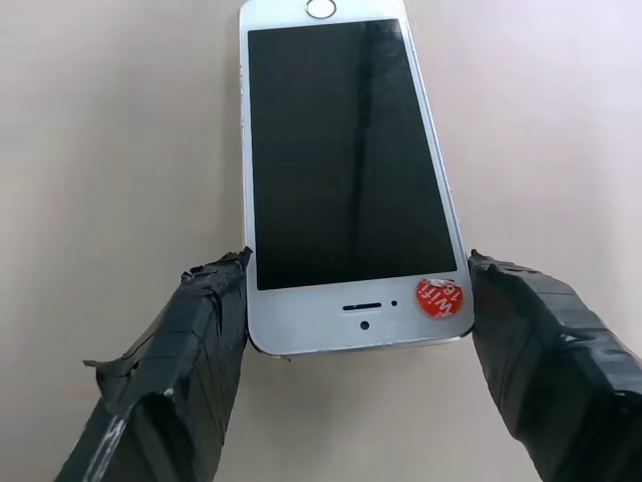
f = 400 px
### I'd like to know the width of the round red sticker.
0.011 meters

